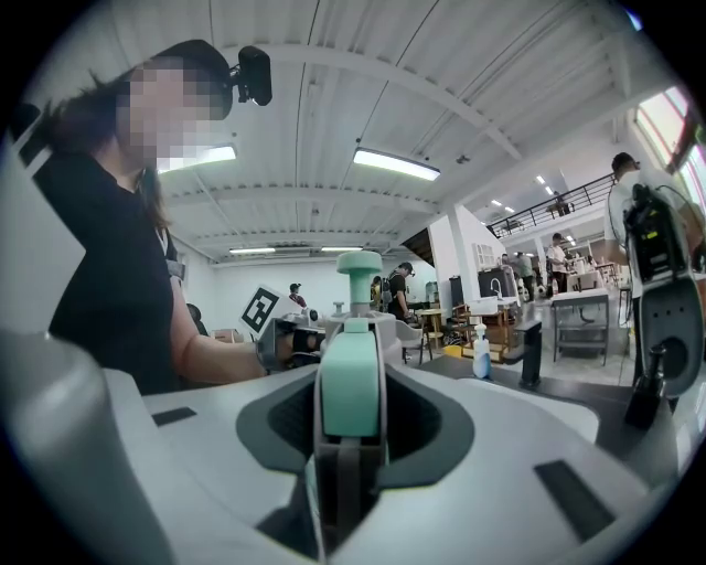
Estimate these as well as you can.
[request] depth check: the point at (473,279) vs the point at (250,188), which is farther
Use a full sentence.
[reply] Of the pair the point at (473,279) and the point at (250,188), the one farther out is the point at (473,279).
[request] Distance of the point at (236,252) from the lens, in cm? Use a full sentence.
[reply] The point at (236,252) sits 368 centimetres from the camera.
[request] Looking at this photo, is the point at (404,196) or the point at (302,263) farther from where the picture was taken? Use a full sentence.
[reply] Depth comparison of the point at (404,196) and the point at (302,263): the farther is the point at (302,263).
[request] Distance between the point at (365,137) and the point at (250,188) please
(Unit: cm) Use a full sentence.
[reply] The point at (365,137) and the point at (250,188) are 179 centimetres apart.
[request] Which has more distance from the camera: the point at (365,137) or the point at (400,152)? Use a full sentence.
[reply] Between the point at (400,152) and the point at (365,137), the object deeper in the scene is the point at (400,152).
